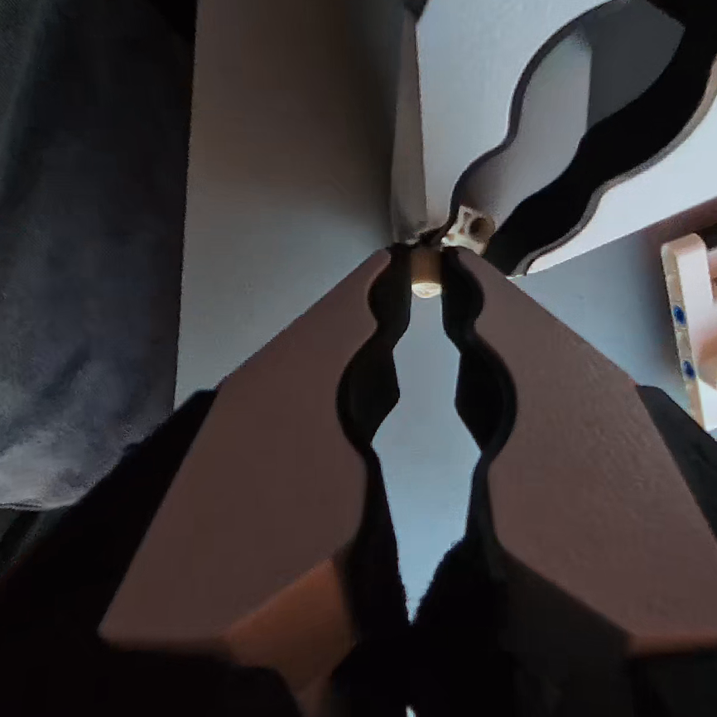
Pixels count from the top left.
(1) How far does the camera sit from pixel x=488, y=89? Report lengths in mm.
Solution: 105 mm
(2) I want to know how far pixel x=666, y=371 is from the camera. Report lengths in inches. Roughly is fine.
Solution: 7 in
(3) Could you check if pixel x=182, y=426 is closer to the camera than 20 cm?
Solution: yes
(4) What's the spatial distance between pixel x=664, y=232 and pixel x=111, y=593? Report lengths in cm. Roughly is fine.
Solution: 15 cm
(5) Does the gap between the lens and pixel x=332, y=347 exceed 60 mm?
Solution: yes
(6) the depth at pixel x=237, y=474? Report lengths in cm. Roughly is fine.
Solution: 8 cm
